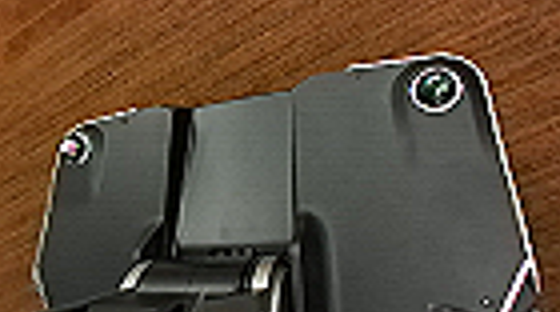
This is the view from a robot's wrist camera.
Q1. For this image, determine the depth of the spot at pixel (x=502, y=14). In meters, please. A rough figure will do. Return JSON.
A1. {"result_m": 0.64}

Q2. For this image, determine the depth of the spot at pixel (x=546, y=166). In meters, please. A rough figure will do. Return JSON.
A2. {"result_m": 0.60}

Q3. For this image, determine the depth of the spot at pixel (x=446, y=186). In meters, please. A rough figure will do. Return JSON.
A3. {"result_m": 0.40}

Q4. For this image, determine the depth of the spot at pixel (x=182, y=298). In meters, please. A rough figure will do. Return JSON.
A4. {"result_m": 0.33}

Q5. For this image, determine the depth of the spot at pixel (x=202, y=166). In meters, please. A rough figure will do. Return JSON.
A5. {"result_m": 0.52}

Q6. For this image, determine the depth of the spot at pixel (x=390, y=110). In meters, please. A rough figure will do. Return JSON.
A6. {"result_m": 0.43}

